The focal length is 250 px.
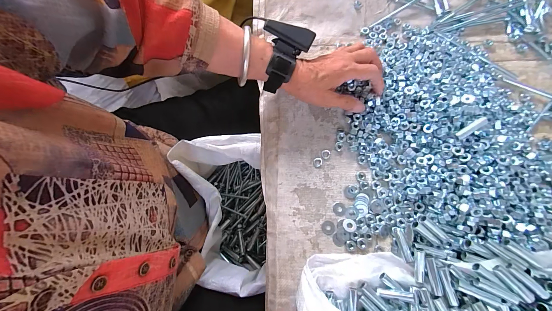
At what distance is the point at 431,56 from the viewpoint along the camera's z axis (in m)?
0.398

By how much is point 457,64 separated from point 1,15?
0.522 m

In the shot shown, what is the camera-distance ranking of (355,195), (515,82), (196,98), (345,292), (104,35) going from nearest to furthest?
1. (104,35)
2. (345,292)
3. (355,195)
4. (515,82)
5. (196,98)

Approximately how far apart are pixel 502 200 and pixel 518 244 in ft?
0.179

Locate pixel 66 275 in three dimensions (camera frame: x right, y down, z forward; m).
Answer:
(-0.158, 0.090, 0.187)

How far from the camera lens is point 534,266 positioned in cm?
29.4

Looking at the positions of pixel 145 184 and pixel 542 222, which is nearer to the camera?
pixel 145 184

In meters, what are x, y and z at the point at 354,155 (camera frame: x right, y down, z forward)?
(0.119, 0.000, 0.380)

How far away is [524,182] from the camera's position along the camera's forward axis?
34.4cm

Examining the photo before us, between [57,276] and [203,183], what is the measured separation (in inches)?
9.91

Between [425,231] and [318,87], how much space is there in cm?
23.9

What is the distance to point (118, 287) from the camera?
0.225 meters

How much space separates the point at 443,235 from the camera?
1.070 ft

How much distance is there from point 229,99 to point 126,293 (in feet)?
1.317

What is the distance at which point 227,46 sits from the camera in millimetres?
324

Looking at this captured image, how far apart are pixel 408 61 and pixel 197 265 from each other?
0.462m

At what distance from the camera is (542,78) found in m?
0.404

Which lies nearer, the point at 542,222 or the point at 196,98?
the point at 542,222

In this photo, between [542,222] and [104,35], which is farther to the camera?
[542,222]

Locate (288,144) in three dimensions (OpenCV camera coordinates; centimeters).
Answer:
(1.9, -1.7, 39.1)

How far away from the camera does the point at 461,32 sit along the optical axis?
426 mm

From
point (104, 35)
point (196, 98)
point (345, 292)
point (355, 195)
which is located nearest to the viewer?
point (104, 35)

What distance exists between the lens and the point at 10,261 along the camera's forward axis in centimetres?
16.7
